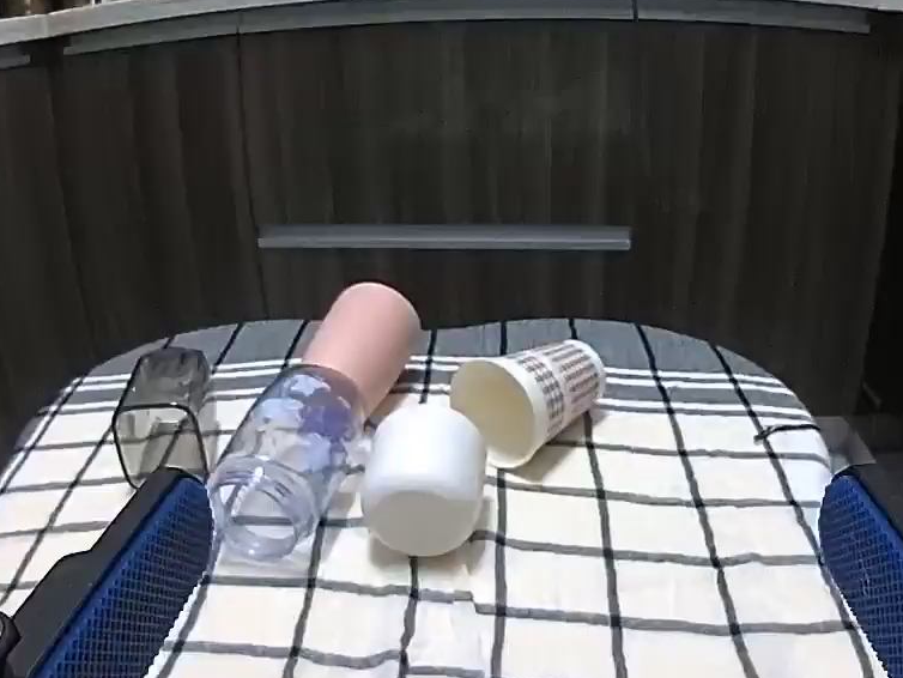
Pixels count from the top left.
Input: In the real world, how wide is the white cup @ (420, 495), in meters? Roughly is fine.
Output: 0.06
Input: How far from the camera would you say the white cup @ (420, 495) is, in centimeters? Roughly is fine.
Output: 36
